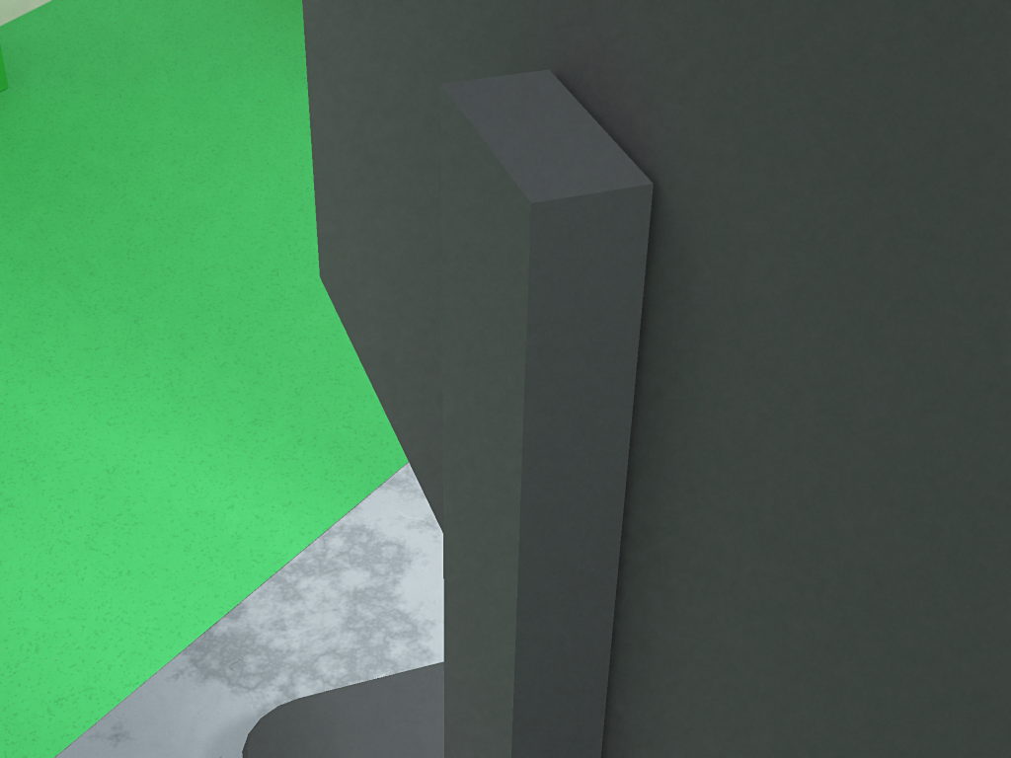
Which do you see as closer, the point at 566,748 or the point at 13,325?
the point at 566,748

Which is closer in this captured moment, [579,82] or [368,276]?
[579,82]

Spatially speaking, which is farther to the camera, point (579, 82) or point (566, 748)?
point (566, 748)

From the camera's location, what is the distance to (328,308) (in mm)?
1908

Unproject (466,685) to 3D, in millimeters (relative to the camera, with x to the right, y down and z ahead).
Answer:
(-11, 84, 396)

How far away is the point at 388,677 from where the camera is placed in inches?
20.99

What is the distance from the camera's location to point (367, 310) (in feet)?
1.825

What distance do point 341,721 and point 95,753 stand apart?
8.8cm

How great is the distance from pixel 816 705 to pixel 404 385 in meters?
0.285

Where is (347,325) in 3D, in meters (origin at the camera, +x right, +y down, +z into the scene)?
(-0.065, -0.022, 0.601)

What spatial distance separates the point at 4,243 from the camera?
2024mm

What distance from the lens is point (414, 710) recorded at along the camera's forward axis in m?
0.521

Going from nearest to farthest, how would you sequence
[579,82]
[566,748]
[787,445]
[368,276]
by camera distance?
[787,445]
[579,82]
[566,748]
[368,276]

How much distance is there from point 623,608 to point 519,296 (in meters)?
0.093

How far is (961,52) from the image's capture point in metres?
0.184

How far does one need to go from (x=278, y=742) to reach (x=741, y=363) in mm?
305

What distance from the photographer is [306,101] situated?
2.411 m

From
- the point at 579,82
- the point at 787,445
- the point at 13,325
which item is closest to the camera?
the point at 787,445

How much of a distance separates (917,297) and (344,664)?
0.386 metres

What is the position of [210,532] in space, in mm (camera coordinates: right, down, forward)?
(-315, 164, 1552)

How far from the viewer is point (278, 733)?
0.511m

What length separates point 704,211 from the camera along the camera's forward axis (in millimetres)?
263

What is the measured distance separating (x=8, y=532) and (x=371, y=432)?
414mm
